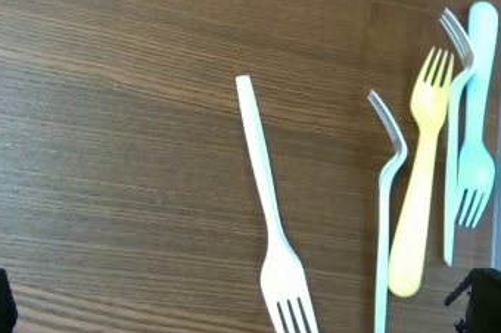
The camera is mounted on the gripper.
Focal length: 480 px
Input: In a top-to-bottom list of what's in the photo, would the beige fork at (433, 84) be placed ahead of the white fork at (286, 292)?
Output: Yes.
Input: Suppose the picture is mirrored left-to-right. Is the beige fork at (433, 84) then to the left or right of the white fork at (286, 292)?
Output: Left.
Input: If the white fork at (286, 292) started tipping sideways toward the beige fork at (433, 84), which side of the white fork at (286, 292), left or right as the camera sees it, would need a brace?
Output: Right.
